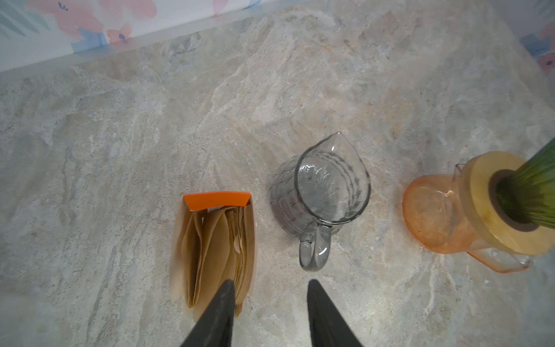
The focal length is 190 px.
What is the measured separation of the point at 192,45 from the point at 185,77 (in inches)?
2.38

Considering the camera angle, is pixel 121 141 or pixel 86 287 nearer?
pixel 86 287

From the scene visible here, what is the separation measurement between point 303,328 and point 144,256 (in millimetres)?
215

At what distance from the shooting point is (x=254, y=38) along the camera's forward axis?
0.340m

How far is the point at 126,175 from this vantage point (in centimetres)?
26.3

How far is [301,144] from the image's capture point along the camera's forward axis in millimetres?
300

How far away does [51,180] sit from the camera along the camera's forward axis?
253 mm

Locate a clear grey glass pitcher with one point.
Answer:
(321,192)

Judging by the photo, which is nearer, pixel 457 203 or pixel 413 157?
pixel 457 203

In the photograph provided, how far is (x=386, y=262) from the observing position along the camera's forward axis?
27.1 centimetres

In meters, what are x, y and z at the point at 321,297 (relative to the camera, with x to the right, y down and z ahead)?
(0.019, 0.045, 0.078)

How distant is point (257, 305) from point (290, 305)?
0.042 m

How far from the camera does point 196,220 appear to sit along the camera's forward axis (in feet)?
0.514

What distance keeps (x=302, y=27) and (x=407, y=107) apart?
23.1 centimetres

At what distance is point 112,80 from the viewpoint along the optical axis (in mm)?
294

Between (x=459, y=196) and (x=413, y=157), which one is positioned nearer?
(x=459, y=196)

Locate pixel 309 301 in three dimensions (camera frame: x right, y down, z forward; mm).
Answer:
(17, 53, 88)

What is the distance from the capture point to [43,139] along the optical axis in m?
0.264
